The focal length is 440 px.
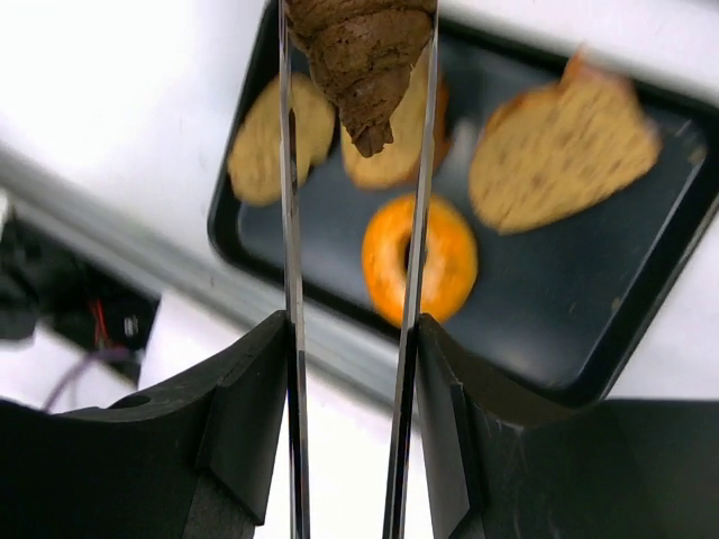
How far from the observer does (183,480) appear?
0.216ft

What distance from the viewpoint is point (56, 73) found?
415 mm

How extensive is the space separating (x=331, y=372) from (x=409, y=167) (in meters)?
0.196

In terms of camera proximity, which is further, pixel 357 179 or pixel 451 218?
pixel 357 179

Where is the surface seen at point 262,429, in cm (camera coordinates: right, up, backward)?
(-2.7, -4.1, -11.0)

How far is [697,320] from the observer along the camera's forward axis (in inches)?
12.11

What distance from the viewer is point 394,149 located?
1.050 feet

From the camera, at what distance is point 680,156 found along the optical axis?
0.957ft

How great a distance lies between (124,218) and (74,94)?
0.406 ft

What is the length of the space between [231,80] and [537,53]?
241 mm

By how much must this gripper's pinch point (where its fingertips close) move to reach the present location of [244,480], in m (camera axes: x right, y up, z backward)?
(-0.021, -0.027, 0.054)

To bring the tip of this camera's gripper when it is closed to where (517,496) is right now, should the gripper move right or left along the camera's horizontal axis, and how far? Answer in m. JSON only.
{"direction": "right", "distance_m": 0.024}

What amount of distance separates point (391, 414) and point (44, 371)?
40.1 cm

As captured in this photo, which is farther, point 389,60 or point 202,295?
point 202,295

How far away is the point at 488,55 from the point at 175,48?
0.263 meters

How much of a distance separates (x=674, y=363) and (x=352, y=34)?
31.4 cm

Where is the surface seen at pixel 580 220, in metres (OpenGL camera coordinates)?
(0.152, 0.033, -0.316)

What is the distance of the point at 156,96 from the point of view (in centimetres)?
39.1

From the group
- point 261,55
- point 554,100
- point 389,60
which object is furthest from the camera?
point 261,55

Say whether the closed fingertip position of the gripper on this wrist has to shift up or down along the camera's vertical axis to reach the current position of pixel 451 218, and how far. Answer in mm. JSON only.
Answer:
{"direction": "up", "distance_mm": 53}

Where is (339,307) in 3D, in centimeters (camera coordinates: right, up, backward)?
(-2.5, -3.4, -36.5)

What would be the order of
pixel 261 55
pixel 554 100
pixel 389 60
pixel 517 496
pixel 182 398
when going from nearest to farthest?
1. pixel 517 496
2. pixel 182 398
3. pixel 389 60
4. pixel 554 100
5. pixel 261 55

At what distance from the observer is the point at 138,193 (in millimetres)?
416

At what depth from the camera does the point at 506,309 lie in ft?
1.123

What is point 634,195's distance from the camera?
303 mm

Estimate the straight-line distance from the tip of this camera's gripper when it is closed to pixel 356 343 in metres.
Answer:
0.242

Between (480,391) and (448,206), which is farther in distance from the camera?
(448,206)
